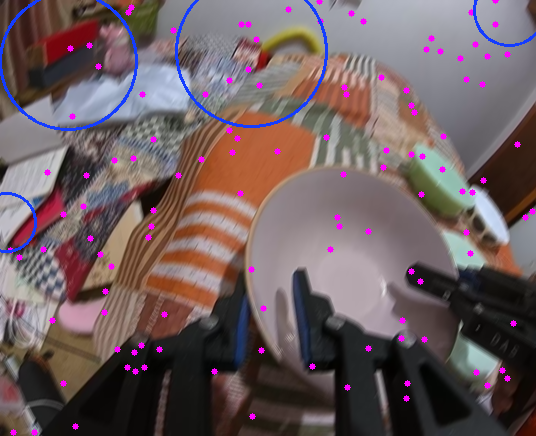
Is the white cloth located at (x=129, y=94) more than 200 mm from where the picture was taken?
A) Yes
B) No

A) Yes

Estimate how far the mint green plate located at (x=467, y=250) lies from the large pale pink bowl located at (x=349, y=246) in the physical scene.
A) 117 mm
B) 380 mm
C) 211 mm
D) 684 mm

C) 211 mm

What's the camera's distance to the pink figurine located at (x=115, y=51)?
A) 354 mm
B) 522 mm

B) 522 mm

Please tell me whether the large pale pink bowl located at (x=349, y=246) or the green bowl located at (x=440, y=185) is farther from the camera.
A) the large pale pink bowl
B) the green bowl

B) the green bowl

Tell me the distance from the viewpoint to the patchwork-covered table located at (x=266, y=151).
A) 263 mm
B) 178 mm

A) 263 mm

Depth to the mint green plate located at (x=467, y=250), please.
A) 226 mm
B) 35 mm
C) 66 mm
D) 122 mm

A) 226 mm

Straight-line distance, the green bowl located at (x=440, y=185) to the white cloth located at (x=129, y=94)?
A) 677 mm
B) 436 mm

A) 677 mm

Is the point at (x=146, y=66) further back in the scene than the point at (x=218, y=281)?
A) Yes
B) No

A) Yes

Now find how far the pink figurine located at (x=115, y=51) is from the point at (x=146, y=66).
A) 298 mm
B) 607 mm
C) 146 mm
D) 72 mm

C) 146 mm

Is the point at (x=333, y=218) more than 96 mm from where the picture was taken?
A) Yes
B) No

A) Yes

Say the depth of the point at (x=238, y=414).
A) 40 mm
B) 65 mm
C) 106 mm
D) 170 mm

C) 106 mm

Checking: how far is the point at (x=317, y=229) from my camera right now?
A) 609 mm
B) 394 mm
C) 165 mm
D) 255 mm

C) 165 mm

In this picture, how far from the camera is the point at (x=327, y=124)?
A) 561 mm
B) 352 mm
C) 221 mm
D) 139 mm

B) 352 mm

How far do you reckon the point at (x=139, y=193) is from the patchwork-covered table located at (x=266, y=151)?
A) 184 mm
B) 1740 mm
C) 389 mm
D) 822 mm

A) 184 mm

